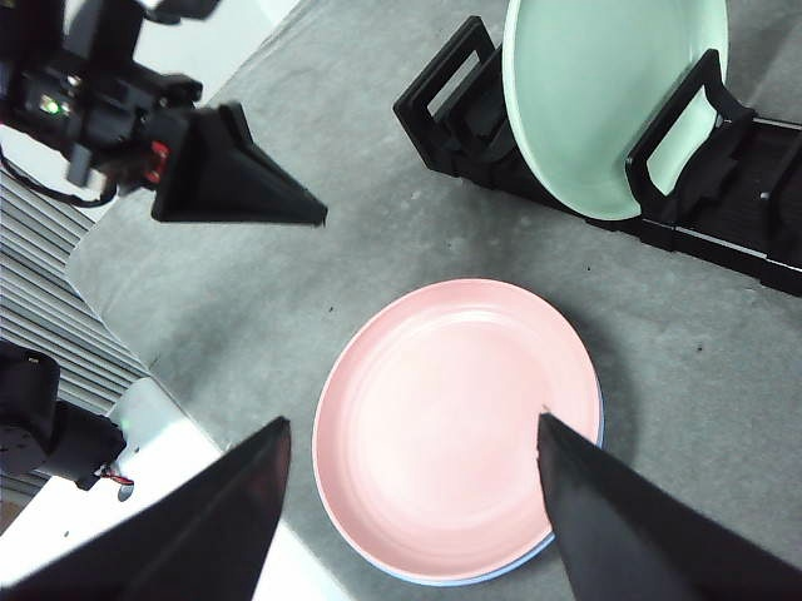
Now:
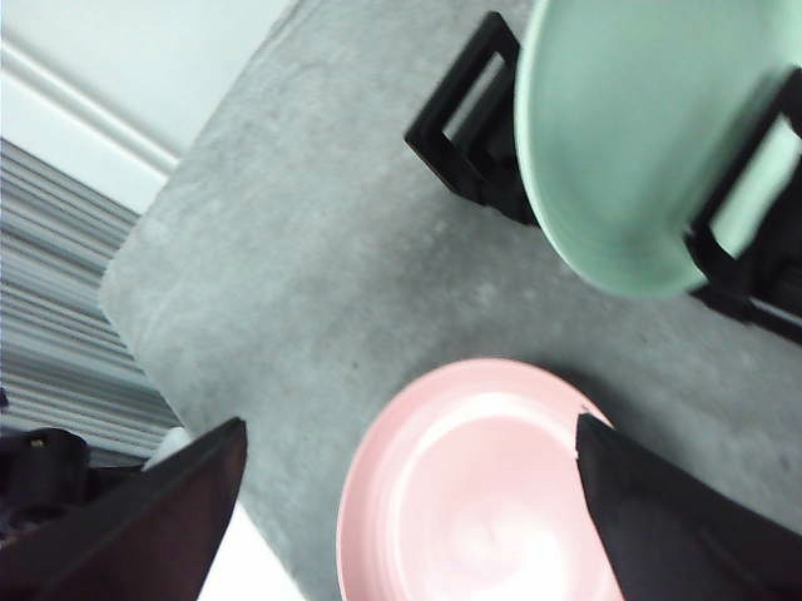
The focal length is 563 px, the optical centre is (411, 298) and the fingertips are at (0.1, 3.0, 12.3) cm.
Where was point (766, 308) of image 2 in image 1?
[687, 232]
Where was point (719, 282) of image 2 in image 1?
[652, 213]
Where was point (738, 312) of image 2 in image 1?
[665, 244]
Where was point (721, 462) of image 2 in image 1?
[650, 352]
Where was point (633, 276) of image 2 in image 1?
[588, 205]
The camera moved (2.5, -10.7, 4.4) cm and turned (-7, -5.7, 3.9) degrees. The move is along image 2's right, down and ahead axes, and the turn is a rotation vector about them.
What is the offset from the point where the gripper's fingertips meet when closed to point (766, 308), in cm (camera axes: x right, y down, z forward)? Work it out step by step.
Match in image 1: (687, 232)
Lens distortion: small
Without the rotation = (687, 232) rotated by (7, 5.7, -3.9) degrees = (760, 133)
Parallax in y = 133 − 308 = -175 px
Pixels from centre = 133 − 298 = -165 px
Depth = (focal length × move down − pixels from centre × move ahead) ÷ parallax = (563 × (-10.7) − (-165) × 4.4) ÷ (-175) = (-6024.1 − (-726)) ÷ (-175) = -5298.1 ÷ (-175) = 30.3 cm
Right of the camera = (x − centre x) × depth ÷ focal length = (766 − 411) × 30.3 ÷ 563 = 19.1 cm
Down from the camera = (y − centre y) × depth ÷ focal length = (308 − 298) × 30.3 ÷ 563 = 0.5 cm
Offset = (right, down, depth) − fingertips = (19.1, 0.5, 30.3) − (0.1, 3.0, 12.3) = (19.0, -2.5, 18.0) cm
Is that point where the fingertips would close? no
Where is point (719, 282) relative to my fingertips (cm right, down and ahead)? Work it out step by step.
Match in image 1: (652, 213)
Lens distortion: small
Without the rotation = (652, 213) rotated by (7, 5.7, -3.9) degrees = (720, 115)
Parallax in y = 115 − 282 = -167 px
Pixels from centre = 115 − 298 = -183 px
Depth = (focal length × move down − pixels from centre × move ahead) ÷ parallax = (563 × (-10.7) − (-183) × 4.4) ÷ (-167) = (-6024.1 − (-805.2)) ÷ (-167) = -5218.9 ÷ (-167) = 31.3 cm
Right of the camera = (x − centre x) × depth ÷ focal length = (719 − 411) × 31.3 ÷ 563 = 17.1 cm
Down from the camera = (y − centre y) × depth ÷ focal length = (282 − 298) × 31.3 ÷ 563 = -0.9 cm
Offset = (right, down, depth) − fingertips = (17.1, -0.9, 31.3) − (0.1, 3.0, 12.3) = (17.0, -3.9, 19.0) cm
Is that point where the fingertips would close? no
